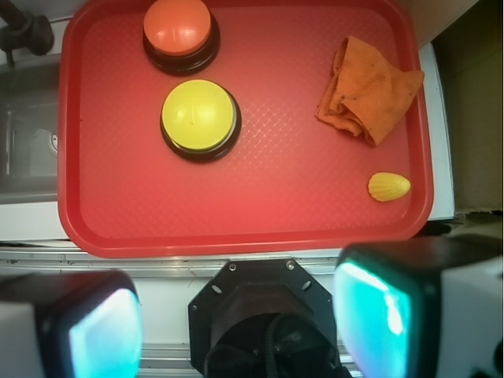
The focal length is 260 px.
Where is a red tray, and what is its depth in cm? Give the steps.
Location: (260, 228)
Endpoints: (59, 129), (427, 129)
Span in the image = 427 − 59 = 368 px
Actual span ≈ 40.8 cm
Distance = focal length × actual span / span in the image = 260 × 40.8 / 368 = 28.8 cm
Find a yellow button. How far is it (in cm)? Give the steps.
Location: (198, 116)
Endpoints: (200, 79), (200, 159)
Span in the image = 159 − 79 = 80 px
Actual span ≈ 7.9 cm
Distance = focal length × actual span / span in the image = 260 × 7.9 / 80 = 25.7 cm
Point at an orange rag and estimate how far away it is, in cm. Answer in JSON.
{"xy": [367, 92], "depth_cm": 26.2}
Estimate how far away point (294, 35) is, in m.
0.296
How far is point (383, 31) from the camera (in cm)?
29.9
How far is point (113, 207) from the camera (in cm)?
28.3
